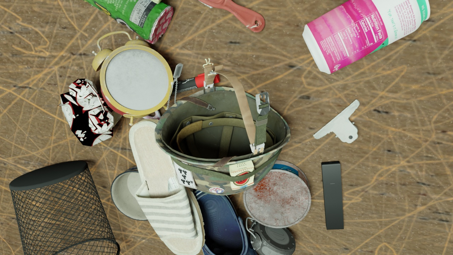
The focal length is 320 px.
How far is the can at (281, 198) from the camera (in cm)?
64.7
